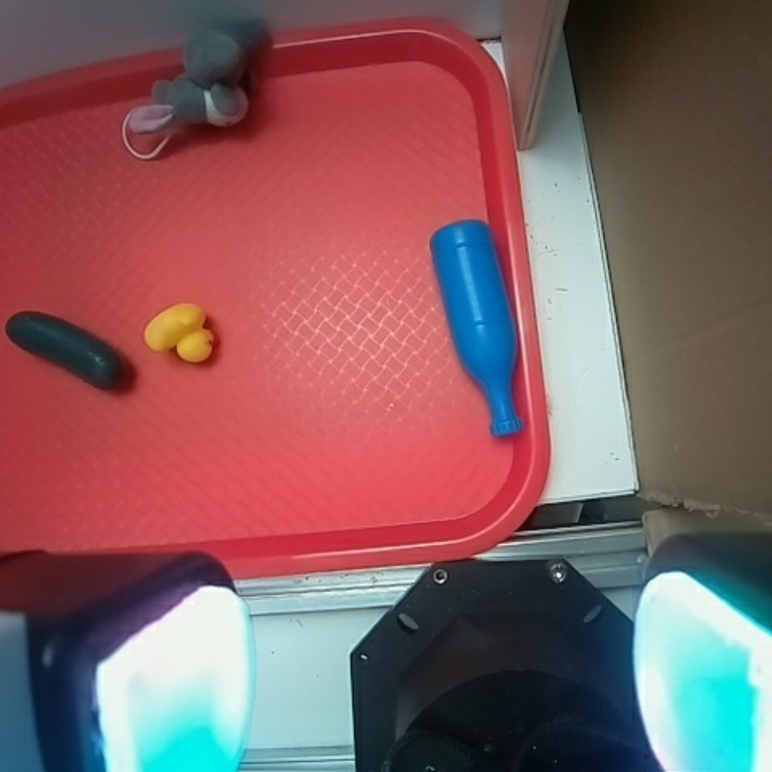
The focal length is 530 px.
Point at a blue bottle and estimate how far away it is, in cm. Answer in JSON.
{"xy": [476, 314], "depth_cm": 27.3}
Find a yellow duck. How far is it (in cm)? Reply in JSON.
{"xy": [180, 333], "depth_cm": 28.8}
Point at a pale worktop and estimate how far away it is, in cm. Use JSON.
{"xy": [581, 404], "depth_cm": 29.9}
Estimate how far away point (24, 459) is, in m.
0.30
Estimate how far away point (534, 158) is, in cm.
30.7
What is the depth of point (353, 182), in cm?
30.8
